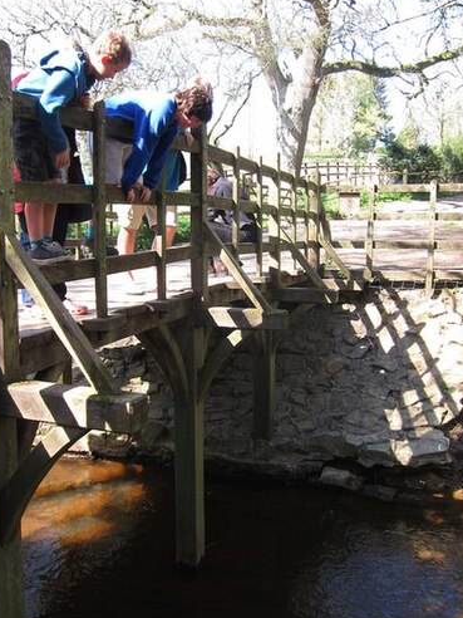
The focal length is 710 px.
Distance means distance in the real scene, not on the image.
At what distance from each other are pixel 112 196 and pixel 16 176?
0.61 m

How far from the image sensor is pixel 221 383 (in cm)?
1003

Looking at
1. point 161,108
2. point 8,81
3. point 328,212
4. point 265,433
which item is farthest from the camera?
point 328,212

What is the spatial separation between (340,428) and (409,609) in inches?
129

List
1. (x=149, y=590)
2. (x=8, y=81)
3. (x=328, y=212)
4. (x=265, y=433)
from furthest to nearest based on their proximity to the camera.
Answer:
(x=328, y=212)
(x=265, y=433)
(x=149, y=590)
(x=8, y=81)

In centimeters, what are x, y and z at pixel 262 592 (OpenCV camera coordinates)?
(28, 256, 642)

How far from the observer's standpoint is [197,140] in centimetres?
547

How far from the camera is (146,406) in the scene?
319cm

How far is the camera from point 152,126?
4337mm

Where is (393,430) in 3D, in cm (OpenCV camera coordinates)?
(206, 154, 898)

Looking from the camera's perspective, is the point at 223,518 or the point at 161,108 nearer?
the point at 161,108

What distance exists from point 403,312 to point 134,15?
11204 millimetres

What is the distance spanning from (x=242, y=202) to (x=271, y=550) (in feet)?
11.6

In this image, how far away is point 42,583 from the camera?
6.45m

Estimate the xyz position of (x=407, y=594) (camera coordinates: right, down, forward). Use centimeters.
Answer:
(157, 254, 631)

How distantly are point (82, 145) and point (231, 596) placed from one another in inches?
487

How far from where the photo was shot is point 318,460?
29.9 feet

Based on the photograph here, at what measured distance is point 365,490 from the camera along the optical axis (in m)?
8.68

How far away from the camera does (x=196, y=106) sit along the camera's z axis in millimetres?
4527

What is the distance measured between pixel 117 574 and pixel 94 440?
3263 mm

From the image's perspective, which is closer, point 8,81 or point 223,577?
point 8,81

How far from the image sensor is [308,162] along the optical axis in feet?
129
